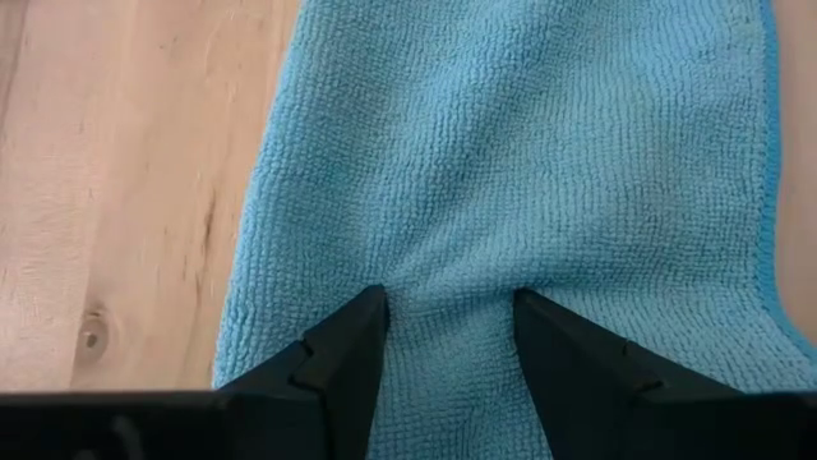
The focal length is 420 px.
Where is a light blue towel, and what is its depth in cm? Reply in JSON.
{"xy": [520, 142], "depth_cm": 11.4}
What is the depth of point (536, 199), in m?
0.109
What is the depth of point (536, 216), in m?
0.107
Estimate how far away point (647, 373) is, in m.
0.062
